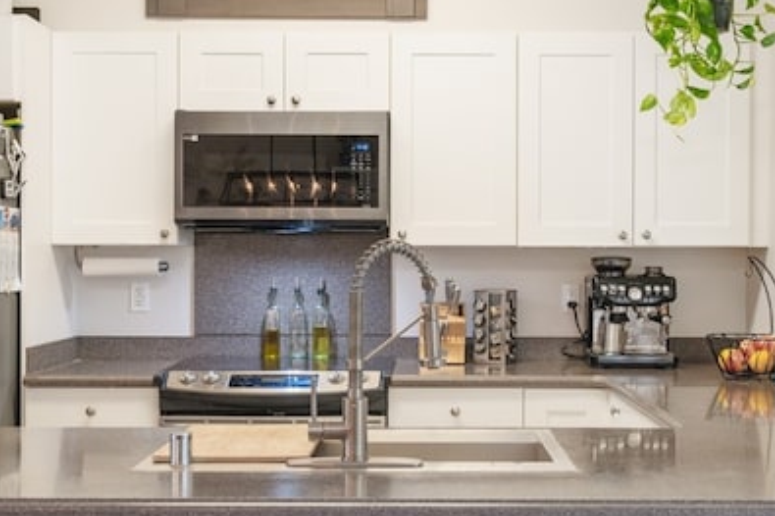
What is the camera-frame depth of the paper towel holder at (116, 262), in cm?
399.8
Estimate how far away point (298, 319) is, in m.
4.035
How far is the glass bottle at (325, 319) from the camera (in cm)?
402.3
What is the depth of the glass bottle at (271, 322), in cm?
394.9
